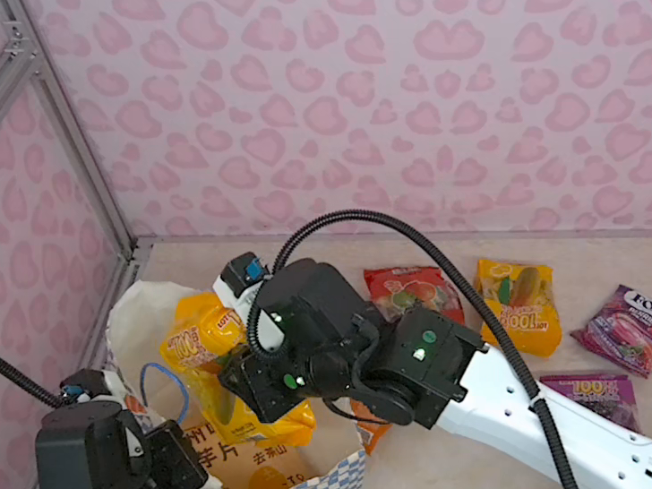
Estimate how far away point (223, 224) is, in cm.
123.5
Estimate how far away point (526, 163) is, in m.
1.146
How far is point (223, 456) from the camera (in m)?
0.875
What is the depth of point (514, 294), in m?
1.050
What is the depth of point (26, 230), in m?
0.976
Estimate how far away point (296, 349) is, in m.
0.546
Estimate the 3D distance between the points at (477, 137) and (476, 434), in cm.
69.5
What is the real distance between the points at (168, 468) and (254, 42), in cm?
63.9
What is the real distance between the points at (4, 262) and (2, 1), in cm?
34.5
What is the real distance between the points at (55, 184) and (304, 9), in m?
0.477
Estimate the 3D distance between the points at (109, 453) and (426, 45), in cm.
73.0
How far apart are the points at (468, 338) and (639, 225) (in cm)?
84.7
